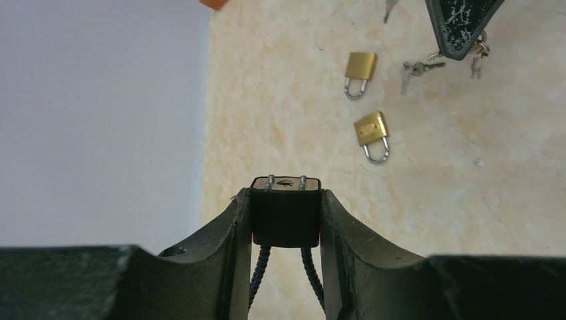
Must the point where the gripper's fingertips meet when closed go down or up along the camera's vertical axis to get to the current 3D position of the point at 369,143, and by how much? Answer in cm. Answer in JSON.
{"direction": "up", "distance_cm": 4.0}

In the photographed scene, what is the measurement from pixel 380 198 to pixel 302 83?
0.211 metres

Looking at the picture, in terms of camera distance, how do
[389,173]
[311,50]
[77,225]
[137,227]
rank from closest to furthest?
[389,173], [311,50], [77,225], [137,227]

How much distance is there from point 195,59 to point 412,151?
0.558 m

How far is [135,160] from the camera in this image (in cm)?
59.1

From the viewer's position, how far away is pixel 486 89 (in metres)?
0.267

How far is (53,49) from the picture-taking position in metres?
0.501

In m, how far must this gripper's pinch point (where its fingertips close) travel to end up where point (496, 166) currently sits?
0.217

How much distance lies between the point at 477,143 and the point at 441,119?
41 millimetres

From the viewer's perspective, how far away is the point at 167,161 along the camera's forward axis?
25.04 inches

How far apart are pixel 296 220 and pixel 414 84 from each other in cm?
25.5

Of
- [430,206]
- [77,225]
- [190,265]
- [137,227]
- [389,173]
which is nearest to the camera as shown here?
[190,265]

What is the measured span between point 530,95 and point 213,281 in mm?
300

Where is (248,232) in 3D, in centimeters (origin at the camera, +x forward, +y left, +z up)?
(11.3, 1.5, -2.8)

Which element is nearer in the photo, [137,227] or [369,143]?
[369,143]

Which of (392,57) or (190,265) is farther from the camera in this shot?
(392,57)

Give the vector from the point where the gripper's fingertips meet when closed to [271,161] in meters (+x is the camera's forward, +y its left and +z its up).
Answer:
(0.331, 0.027, 0.017)

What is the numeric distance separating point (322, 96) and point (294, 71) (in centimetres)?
7.8

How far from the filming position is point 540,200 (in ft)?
0.770

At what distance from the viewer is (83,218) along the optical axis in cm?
52.9

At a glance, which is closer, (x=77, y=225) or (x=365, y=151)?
(x=365, y=151)

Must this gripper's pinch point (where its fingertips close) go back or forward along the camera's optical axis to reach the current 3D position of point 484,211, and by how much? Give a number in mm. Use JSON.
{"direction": "forward", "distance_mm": 113}

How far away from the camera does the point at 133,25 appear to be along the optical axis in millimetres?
590

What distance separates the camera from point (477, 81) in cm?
27.3

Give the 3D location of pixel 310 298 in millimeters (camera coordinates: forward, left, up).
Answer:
(402, -32, -194)

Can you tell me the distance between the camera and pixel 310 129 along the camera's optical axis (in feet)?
1.383

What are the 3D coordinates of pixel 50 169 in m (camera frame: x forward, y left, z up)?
(0.496, 0.413, -0.016)
